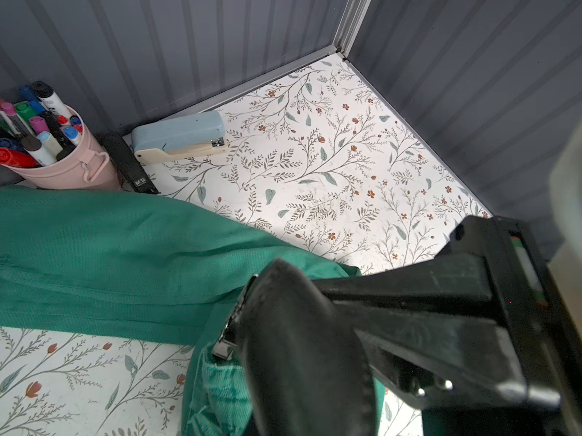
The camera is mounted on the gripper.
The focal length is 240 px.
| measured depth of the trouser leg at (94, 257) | 0.342 m |
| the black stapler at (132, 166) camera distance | 0.374 m |
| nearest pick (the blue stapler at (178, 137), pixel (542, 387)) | Pixel (542, 387) |
